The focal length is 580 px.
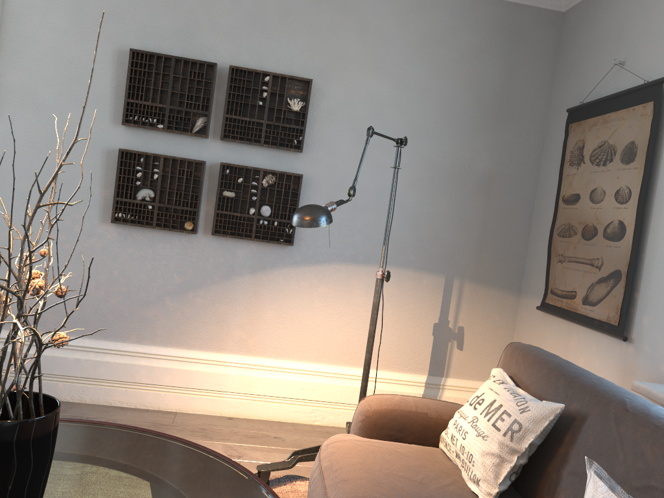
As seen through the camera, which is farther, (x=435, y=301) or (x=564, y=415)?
(x=435, y=301)

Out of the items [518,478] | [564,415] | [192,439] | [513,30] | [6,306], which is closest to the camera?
[6,306]

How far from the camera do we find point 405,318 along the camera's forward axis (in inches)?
137

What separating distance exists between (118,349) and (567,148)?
2732mm

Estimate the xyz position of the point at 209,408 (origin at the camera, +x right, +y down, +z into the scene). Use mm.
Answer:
(-705, 940, 3319)

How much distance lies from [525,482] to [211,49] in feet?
8.73

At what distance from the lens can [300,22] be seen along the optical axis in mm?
3290

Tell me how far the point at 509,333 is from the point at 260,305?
5.06ft

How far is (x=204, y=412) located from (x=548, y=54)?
2.95 m

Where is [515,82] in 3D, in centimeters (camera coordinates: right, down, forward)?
(111, -98, 347)

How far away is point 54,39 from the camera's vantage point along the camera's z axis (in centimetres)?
314

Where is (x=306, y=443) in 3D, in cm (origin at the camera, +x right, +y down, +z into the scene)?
(-14, 107, 311)

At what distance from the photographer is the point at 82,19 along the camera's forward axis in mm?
3148

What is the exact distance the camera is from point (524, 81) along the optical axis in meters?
3.47

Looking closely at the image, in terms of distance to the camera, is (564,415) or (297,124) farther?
(297,124)

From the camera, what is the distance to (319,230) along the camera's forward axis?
11.1ft

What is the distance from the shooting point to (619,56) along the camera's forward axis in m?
2.85

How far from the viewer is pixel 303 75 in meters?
3.31

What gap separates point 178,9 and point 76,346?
1.97 m

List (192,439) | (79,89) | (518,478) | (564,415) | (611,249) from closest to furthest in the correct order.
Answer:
(564,415), (518,478), (611,249), (192,439), (79,89)

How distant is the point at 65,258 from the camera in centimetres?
321

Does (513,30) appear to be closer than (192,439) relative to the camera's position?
No

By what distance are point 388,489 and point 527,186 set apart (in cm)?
234
